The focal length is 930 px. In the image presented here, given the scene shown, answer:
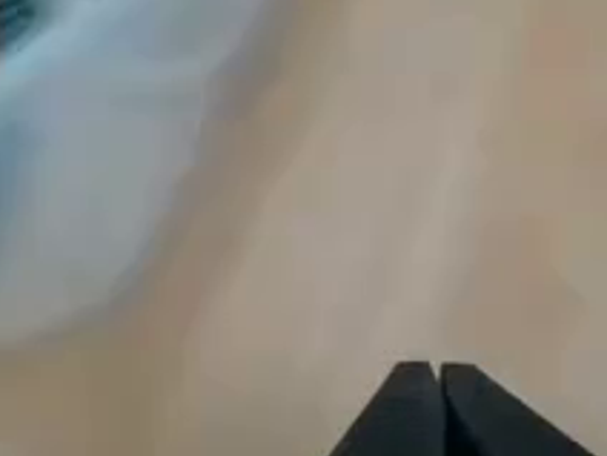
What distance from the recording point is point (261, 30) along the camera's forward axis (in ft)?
0.44

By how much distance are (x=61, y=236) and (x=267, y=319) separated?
2.9 centimetres

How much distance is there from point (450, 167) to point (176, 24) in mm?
44

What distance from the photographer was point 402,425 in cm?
8.7

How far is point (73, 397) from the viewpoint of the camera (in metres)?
0.12

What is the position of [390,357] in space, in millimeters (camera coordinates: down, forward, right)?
(17, 122, 12)

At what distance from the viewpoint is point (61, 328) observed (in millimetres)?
119

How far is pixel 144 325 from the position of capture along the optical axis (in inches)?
4.72

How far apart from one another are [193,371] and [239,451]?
0.01 meters

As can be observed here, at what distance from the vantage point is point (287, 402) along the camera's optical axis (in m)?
0.12

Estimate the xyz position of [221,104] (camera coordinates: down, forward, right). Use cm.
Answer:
(-1.7, 13.0, -1.1)

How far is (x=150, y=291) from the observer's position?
0.12m

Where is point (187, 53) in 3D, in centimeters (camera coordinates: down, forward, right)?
(-2.5, 13.2, -1.6)

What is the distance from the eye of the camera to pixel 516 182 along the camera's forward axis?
0.433ft

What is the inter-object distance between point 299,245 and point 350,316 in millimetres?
12

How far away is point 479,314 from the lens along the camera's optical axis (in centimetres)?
12.5

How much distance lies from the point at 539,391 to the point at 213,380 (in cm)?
4.4
